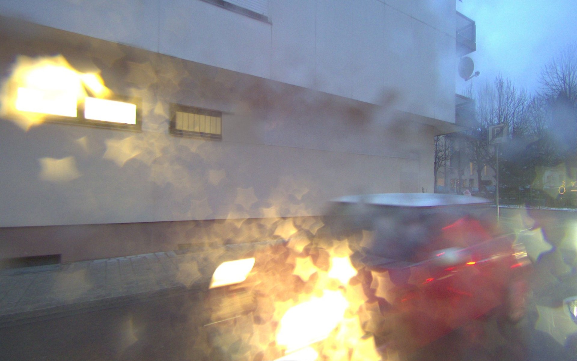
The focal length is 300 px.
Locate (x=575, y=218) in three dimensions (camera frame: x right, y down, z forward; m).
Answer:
(12.65, 1.53, 13.16)

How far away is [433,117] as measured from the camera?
10.6m

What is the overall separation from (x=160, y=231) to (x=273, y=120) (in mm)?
3862

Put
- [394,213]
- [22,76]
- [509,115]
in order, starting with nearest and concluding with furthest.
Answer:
1. [394,213]
2. [22,76]
3. [509,115]

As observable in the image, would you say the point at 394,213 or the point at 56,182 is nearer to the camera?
the point at 394,213

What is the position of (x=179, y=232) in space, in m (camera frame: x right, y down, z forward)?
(-2.49, 1.06, 6.63)

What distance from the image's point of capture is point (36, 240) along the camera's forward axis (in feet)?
17.4

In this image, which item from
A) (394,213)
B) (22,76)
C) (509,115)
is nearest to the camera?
(394,213)

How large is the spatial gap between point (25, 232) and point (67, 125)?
1975 millimetres

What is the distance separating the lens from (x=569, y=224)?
36.3ft

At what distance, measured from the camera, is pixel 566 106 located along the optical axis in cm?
2284

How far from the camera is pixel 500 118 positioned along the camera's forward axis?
1274 cm

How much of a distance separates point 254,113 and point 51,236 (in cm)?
490

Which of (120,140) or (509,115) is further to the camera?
(509,115)

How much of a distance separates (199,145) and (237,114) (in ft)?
4.12

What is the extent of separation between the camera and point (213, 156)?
7.06m

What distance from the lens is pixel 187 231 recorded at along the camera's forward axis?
6.73 m

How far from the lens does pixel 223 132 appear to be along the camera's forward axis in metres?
7.30

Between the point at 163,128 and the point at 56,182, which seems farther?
the point at 163,128

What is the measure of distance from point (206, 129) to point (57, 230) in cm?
351

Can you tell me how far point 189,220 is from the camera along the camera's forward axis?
22.2ft

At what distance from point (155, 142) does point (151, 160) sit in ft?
1.26

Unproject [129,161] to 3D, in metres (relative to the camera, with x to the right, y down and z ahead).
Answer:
(-3.34, -0.43, 6.14)
